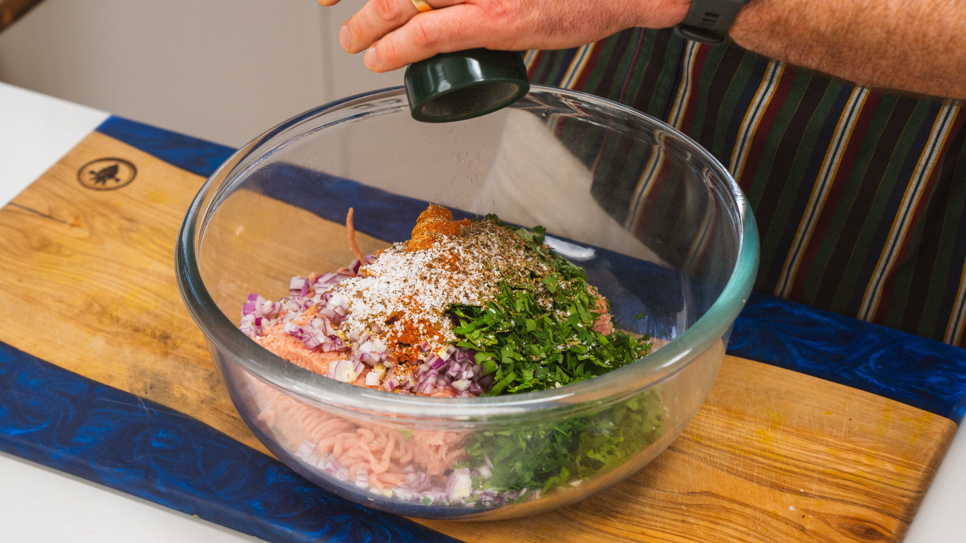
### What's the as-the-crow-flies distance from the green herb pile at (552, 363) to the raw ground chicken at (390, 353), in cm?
Around 8 cm, point to point.

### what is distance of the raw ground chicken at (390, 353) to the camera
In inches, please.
It's roughly 19 in from the lens.

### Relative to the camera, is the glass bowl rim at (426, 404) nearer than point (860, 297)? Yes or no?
yes

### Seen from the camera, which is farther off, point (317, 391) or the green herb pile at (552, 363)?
The green herb pile at (552, 363) is the more distant one.

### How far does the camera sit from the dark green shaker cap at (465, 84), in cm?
About 44 cm from the camera.

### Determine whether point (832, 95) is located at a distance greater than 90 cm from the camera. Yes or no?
no

